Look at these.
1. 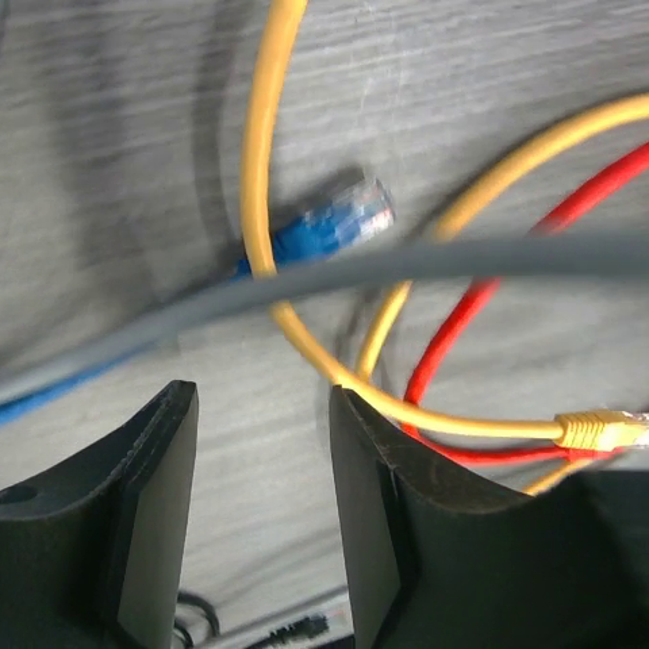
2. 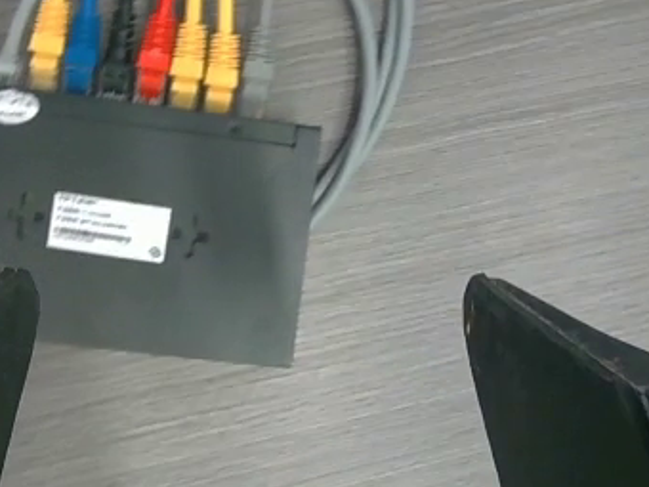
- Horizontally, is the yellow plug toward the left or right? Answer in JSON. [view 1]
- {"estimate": "right"}
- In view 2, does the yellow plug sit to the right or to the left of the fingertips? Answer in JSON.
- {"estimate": "left"}
